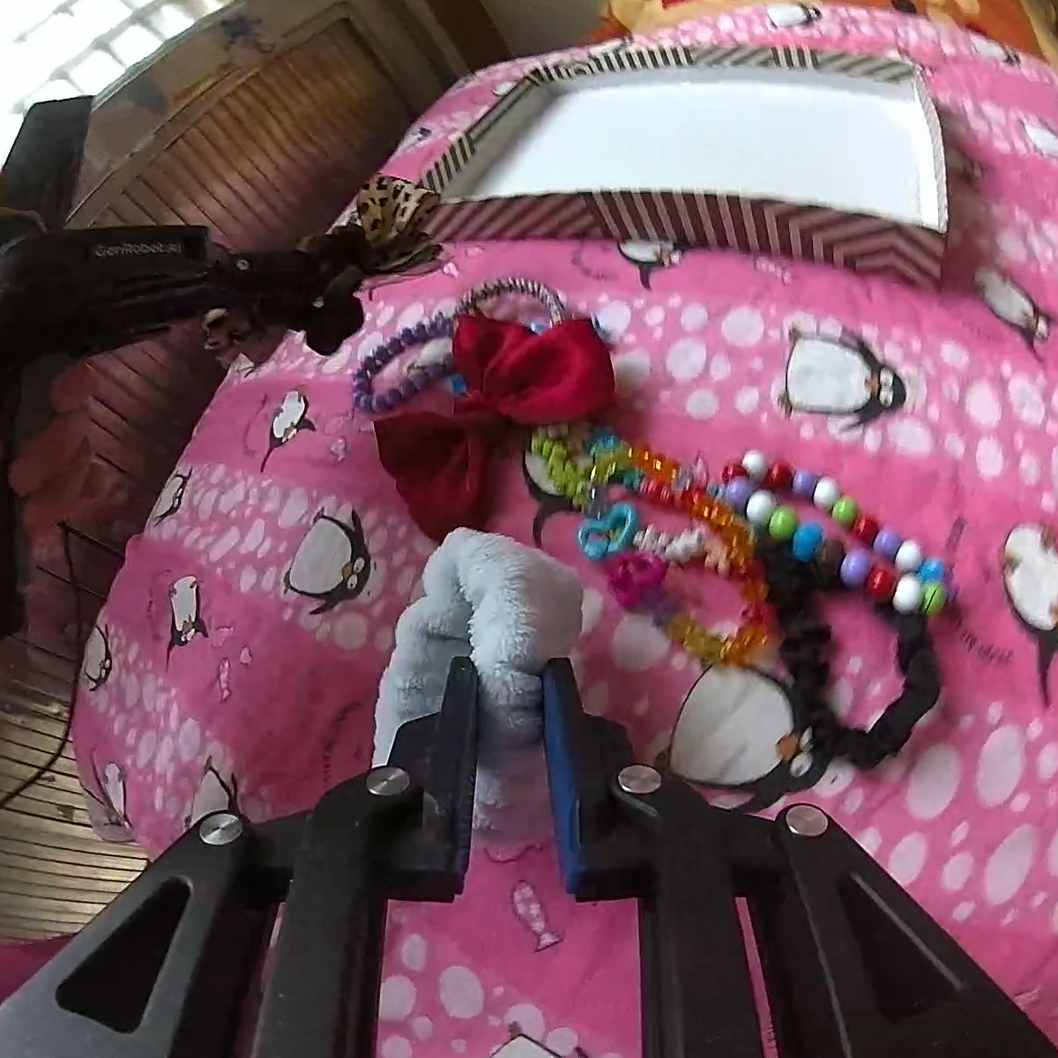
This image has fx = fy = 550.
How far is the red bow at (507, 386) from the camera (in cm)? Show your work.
Physical size ≈ 10.5 cm
Edges: (398, 490), (580, 318)
Apparent size = √((580 − 398)² + (490 − 318)²) = 250 px
Distance = focal length × physical size / apparent size = 550 × 10.5 / 250 = 23.1 cm
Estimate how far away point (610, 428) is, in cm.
20.9
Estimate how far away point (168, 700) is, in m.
0.261
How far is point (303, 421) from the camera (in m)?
0.309
